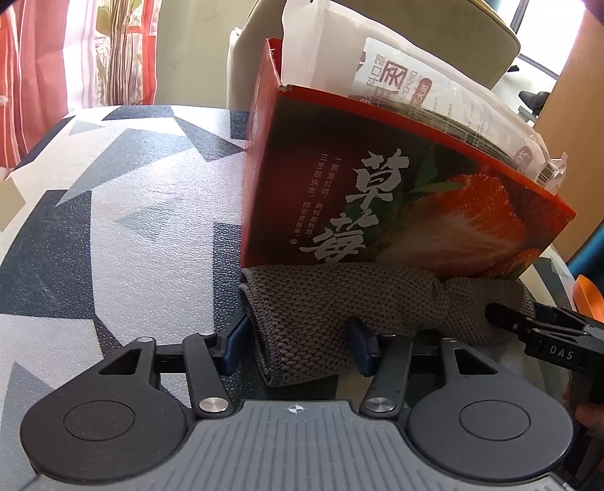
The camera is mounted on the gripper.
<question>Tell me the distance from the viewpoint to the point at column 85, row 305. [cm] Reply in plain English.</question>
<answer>The point at column 85, row 305 has a depth from the camera of 14.8 centimetres.</answer>
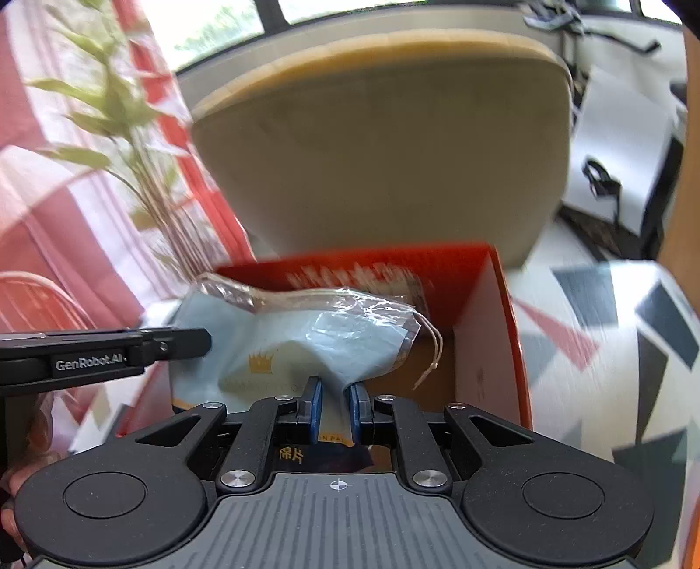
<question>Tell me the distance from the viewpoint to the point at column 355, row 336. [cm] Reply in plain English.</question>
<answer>The point at column 355, row 336 has a depth from the camera of 14.3 centimetres.</answer>
